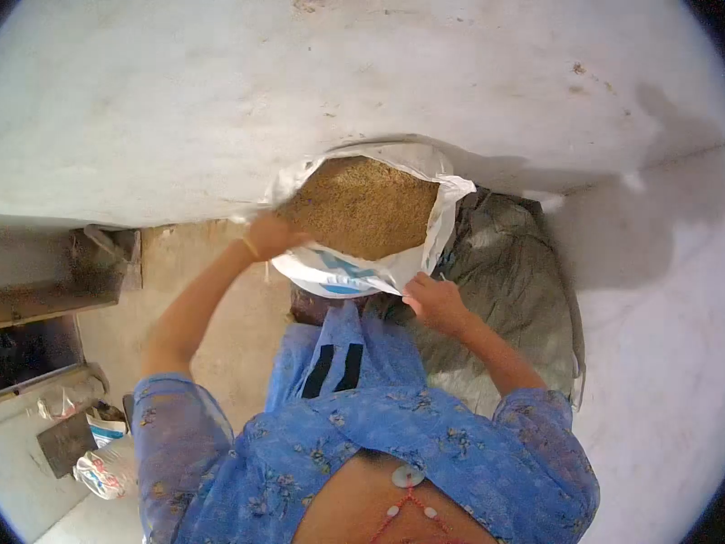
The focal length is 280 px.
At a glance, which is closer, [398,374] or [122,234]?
[398,374]

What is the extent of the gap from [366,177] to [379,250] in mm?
155

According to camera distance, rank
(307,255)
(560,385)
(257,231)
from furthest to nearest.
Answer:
(560,385), (307,255), (257,231)

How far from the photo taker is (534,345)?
82.5 centimetres

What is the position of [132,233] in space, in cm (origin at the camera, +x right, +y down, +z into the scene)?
(-154.3, -25.4, 139.5)

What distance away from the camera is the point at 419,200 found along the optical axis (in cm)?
57.3

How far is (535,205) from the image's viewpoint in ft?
3.283

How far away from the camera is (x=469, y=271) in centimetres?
101.9

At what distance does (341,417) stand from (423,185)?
1.612ft

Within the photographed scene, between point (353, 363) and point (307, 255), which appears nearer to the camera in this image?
point (307, 255)

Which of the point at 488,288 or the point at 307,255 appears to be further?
the point at 488,288

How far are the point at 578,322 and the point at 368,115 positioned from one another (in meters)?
0.990

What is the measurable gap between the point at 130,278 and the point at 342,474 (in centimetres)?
206.6

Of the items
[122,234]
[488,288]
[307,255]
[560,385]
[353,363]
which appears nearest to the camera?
[307,255]

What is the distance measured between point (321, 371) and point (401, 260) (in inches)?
10.80

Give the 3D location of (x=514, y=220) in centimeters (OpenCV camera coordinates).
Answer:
(61.4, -20.4, 100.1)

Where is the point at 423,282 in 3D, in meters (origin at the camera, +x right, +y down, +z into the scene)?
(0.096, 0.016, 0.432)

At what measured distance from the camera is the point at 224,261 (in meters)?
0.382

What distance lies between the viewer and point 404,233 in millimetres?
576

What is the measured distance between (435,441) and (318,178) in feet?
1.671

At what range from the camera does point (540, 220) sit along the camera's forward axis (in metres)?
0.991

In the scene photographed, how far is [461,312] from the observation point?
1.354ft

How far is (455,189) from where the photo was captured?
0.513 meters
